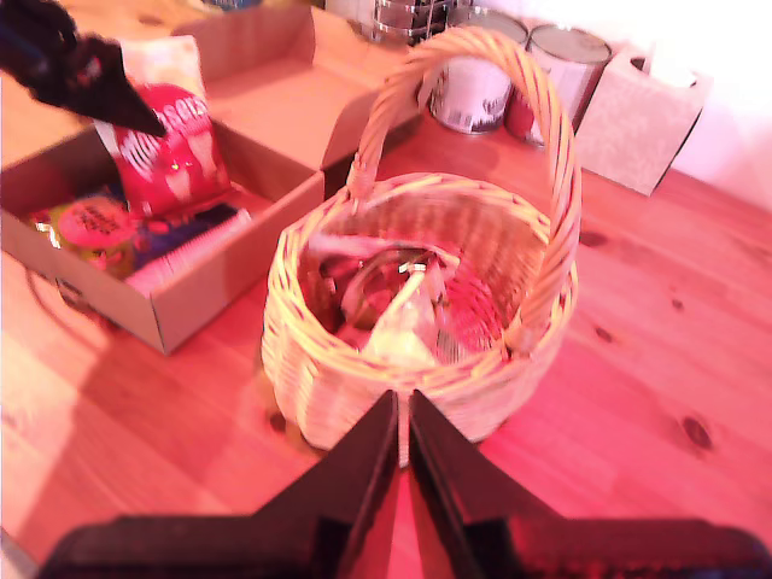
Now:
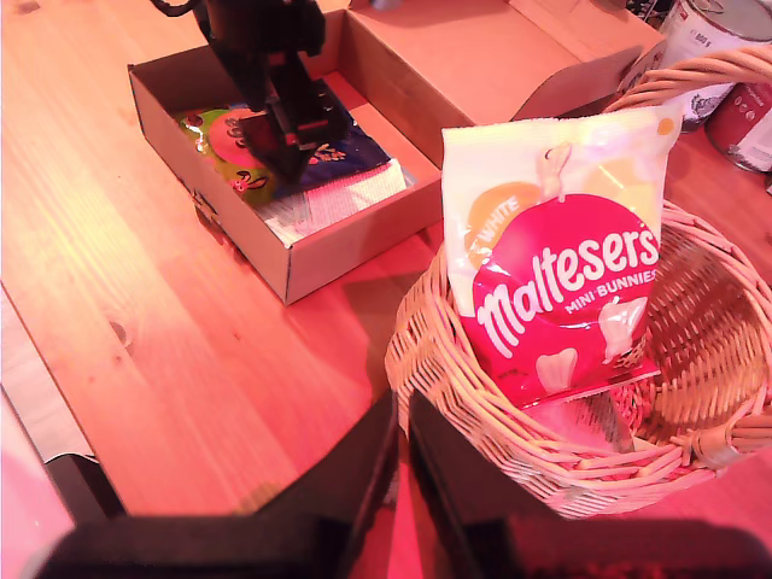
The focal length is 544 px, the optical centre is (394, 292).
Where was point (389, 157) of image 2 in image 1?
[236, 208]
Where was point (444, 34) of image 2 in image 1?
[258, 98]
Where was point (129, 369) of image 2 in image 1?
[26, 450]
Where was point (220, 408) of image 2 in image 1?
[122, 459]
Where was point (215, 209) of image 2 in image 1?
[78, 290]
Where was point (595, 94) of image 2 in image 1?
[399, 117]
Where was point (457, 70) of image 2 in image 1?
[276, 123]
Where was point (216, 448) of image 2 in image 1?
[126, 494]
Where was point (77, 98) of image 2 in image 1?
out of view
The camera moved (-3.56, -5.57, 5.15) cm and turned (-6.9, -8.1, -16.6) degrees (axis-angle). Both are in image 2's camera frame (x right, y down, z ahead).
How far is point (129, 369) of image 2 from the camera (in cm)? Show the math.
Match in image 1: (26, 450)
Lens distortion: small
Without the rotation = (26, 450) rotated by (6.9, 8.1, 16.6) degrees = (115, 282)
Shift in y = 282 - 369 = -87 px
Pixels from centre = 282 - 292 = -10 px
Depth = (focal length * move down - pixels from centre * move ahead) / shift = (544 * (-5.57) - (-10) * 5.15) / (-87) = (-3030.08 - (-51.5)) / (-87) = -2978.58 / (-87) = 34.2 cm
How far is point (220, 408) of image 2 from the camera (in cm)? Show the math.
Match in image 1: (122, 459)
Lens distortion: small
Without the rotation = (122, 459) rotated by (6.9, 8.1, 16.6) degrees = (192, 316)
Shift in y = 316 - 408 = -92 px
Pixels from centre = 316 - 292 = 24 px
Depth = (focal length * move down - pixels from centre * move ahead) / shift = (544 * (-5.57) - 24 * 5.15) / (-92) = (-3030.08 - 123.6) / (-92) = -3153.68 / (-92) = 34.3 cm
